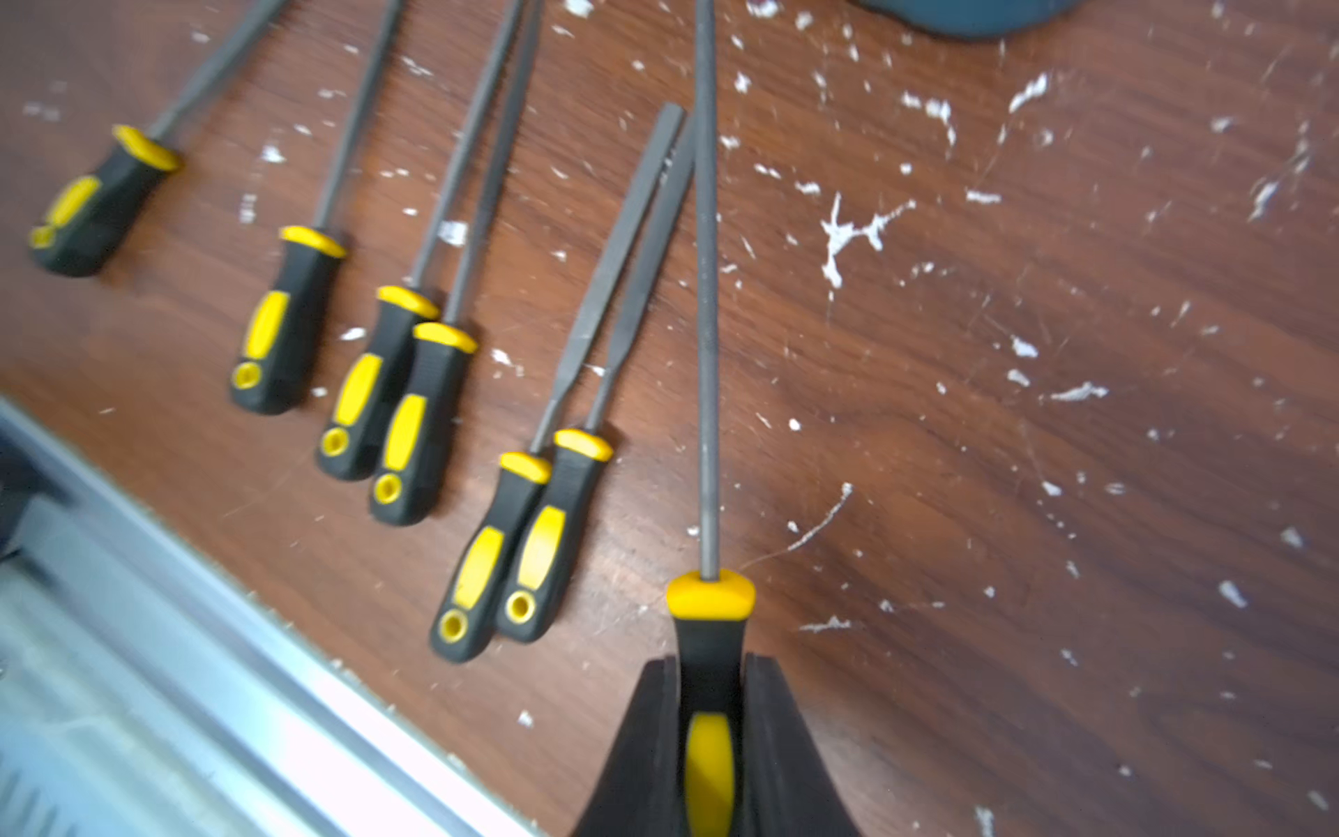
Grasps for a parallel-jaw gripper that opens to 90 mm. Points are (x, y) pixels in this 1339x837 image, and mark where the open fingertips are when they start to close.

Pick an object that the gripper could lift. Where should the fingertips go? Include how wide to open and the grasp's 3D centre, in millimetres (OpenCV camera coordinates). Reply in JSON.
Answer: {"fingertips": [[347, 367], [492, 401]], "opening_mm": 59, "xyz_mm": [-92, -12, 166]}

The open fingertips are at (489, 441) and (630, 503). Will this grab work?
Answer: Yes

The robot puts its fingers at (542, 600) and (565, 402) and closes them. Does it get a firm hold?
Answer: No

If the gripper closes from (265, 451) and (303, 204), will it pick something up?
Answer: Yes

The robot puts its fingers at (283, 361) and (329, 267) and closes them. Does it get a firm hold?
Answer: No

